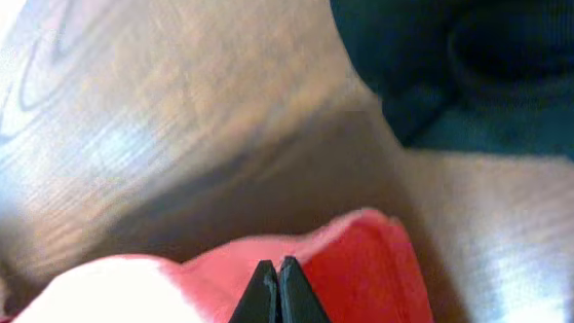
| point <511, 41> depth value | 5.9 inches |
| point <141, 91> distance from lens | 11.6 inches |
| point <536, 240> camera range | 6.3 inches |
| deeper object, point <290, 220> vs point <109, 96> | Point <109, 96> |
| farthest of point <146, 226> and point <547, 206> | Point <146, 226> |
